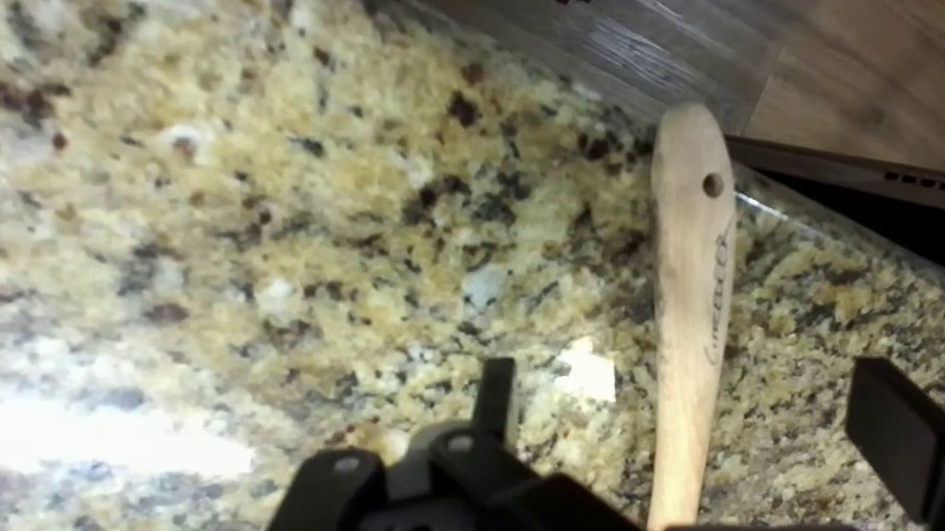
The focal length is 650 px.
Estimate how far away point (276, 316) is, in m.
0.16
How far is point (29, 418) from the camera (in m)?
0.14
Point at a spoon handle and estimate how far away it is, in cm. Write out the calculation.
Location: (688, 294)
Opposite edges: (656, 318), (729, 319)
Size in the image = √((729 - 656)² + (319 - 318)²) = 73 px
Actual size ≈ 2.0 cm
Distance from the camera = focal length · actual size / size in the image = 650 · 2.0 / 73 = 17.8 cm
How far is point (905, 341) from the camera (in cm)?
24.7
